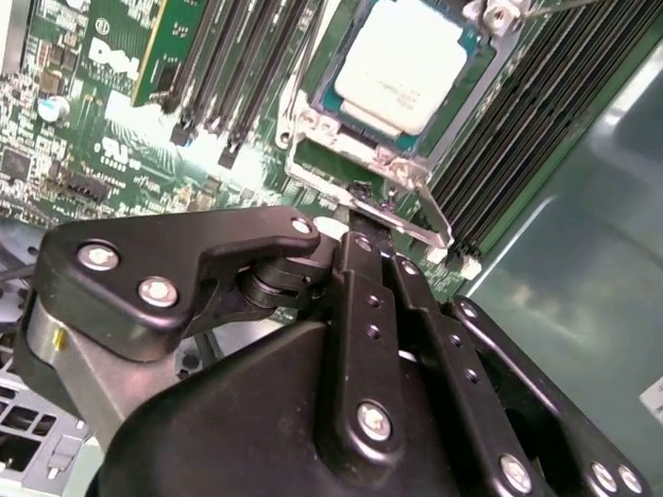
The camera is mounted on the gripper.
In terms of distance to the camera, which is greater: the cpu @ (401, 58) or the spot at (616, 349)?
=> cpu @ (401, 58)
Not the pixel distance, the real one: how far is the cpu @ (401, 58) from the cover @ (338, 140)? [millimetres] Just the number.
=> 41
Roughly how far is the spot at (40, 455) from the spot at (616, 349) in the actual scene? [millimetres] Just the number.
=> 233
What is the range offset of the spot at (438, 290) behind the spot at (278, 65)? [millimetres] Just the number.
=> 62
